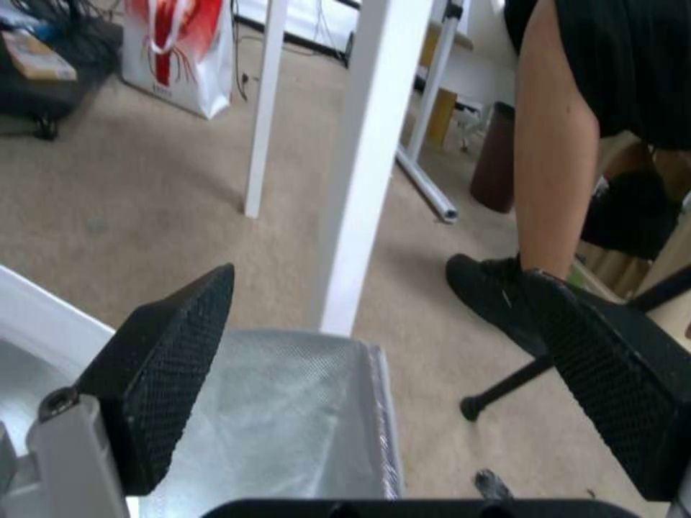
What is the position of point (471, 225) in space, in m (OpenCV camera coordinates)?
(0.431, -0.091, 1.216)

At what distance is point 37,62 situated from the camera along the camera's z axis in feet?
2.55

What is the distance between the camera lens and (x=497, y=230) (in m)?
1.27

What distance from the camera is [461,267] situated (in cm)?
87.0

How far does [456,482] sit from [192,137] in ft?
3.08

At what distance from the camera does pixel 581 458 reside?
0.58m

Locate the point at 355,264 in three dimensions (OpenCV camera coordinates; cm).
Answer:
(0.5, 0.2, 23.2)

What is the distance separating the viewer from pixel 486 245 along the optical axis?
1132mm

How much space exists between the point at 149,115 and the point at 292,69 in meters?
1.19

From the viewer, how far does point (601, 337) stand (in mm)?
85

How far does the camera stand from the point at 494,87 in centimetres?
137.1

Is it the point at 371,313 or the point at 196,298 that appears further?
the point at 371,313

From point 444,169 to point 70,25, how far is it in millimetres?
1402

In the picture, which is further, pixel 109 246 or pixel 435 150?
pixel 435 150

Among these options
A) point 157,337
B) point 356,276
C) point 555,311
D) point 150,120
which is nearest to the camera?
point 157,337

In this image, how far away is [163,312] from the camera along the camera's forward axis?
85 mm

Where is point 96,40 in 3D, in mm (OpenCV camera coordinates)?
(-759, -500, 1046)

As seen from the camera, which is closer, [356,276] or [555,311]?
[555,311]

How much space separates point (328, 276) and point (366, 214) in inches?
1.61

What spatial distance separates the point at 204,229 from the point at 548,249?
680 mm

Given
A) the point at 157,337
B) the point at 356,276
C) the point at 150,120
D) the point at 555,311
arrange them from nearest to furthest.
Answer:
1. the point at 157,337
2. the point at 555,311
3. the point at 356,276
4. the point at 150,120

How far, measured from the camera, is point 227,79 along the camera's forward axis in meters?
1.23

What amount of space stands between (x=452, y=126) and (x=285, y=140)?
1376 millimetres
